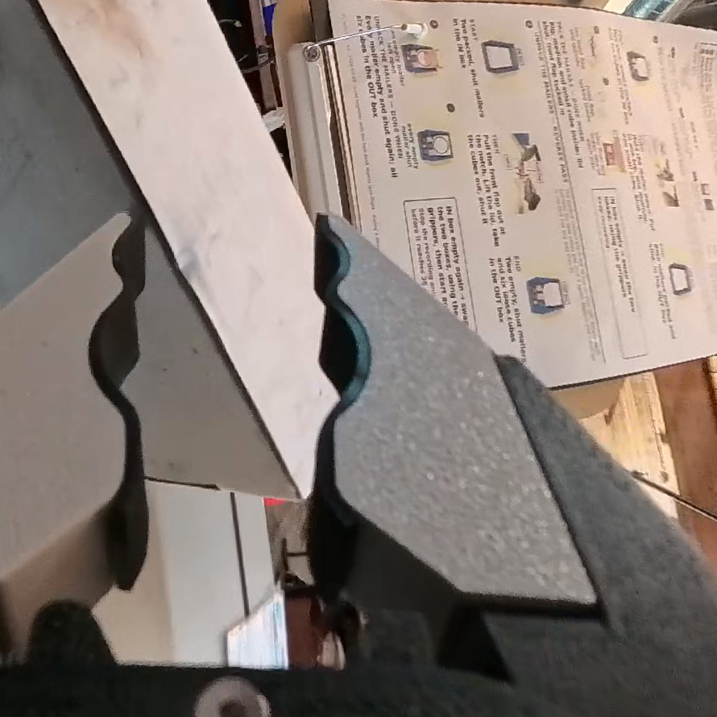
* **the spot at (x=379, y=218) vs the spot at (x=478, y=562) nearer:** the spot at (x=478, y=562)
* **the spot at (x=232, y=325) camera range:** 16.1 cm
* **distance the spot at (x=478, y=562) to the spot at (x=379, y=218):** 37.6 cm
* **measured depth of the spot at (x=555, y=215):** 49.7 cm
